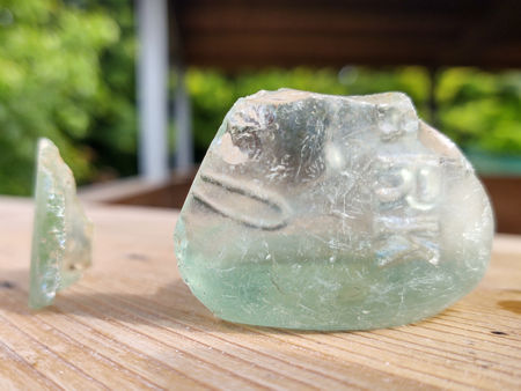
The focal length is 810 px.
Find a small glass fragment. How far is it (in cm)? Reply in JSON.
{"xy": [332, 214], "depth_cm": 16.2}
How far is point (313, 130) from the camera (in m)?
0.163
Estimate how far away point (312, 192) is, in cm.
16.2
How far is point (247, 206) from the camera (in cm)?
16.2
